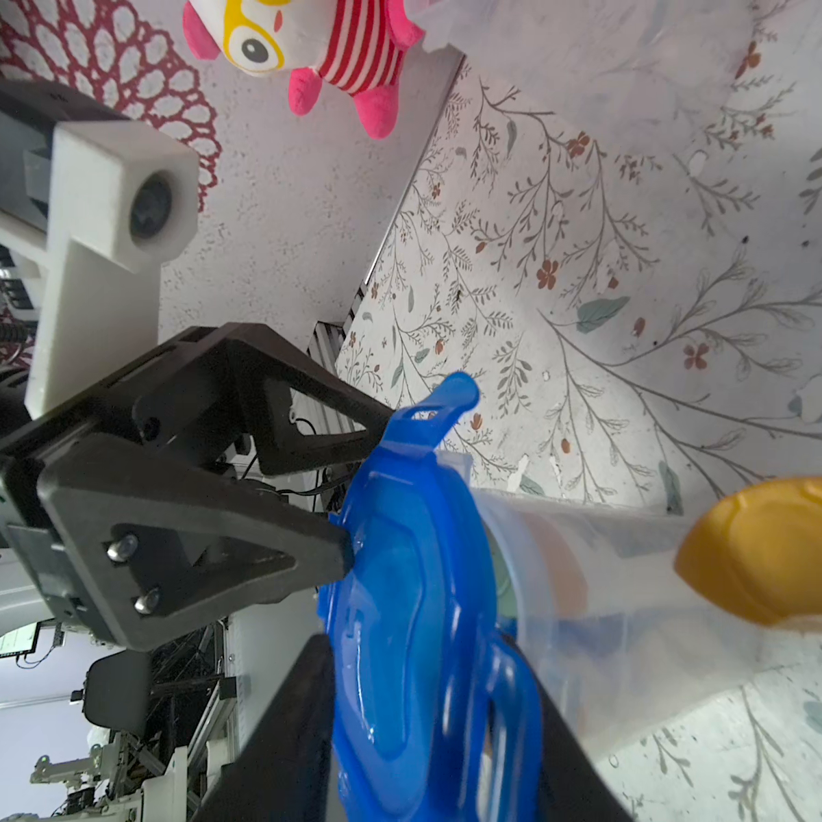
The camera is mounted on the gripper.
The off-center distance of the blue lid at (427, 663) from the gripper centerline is 0.3 cm to the right.
